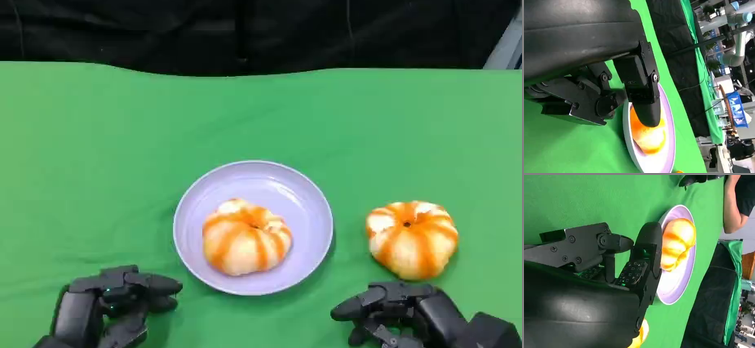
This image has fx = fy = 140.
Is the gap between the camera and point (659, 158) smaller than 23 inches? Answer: Yes.
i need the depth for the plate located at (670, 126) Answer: 14 inches.
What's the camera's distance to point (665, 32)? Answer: 32 inches.
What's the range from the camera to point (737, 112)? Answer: 36 inches.
